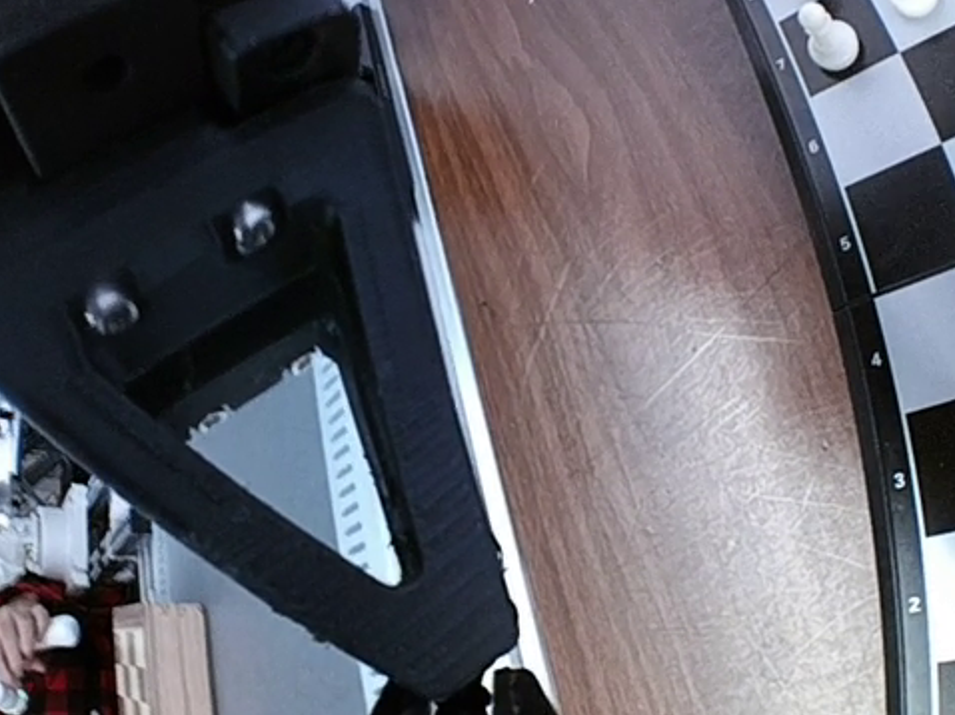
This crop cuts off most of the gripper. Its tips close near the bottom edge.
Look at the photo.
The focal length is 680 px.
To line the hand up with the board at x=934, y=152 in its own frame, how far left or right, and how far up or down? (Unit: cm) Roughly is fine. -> 13 right / 7 up
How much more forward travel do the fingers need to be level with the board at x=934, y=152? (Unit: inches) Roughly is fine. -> 3
